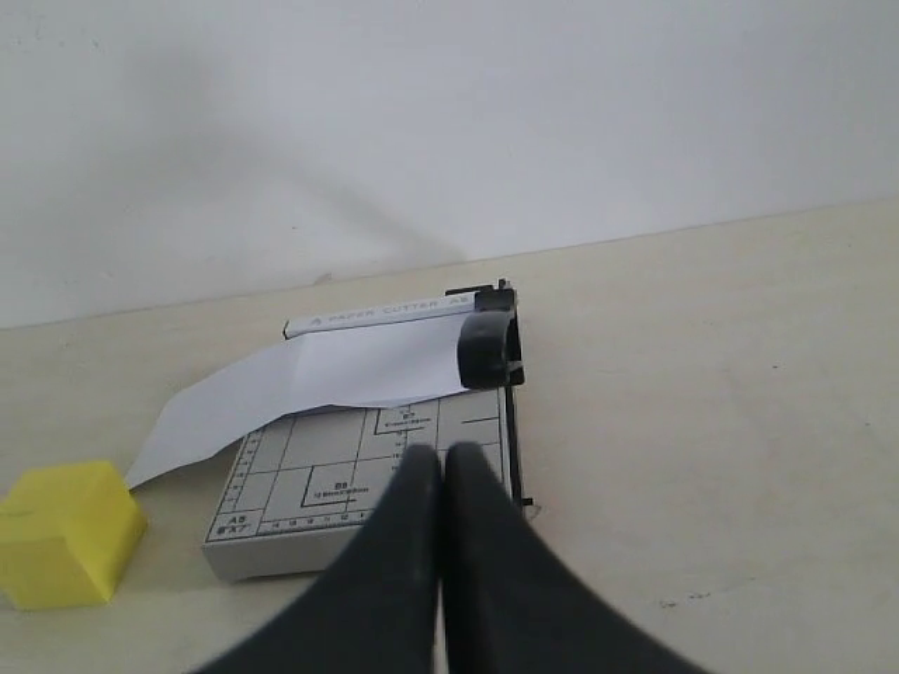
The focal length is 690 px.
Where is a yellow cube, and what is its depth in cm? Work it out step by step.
Location: (73, 525)
Edge pixels: (67, 464), (77, 604)
Span in pixels = √((77 - 67)² + (604 - 464)²) = 140 px
True span ≈ 8.5 cm
Depth = focal length · true span / span in pixels = 690 · 8.5 / 140 = 41.9 cm
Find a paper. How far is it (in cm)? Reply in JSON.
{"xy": [395, 364], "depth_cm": 51.1}
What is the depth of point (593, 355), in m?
0.539
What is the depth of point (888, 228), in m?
0.606
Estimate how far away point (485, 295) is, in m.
0.551
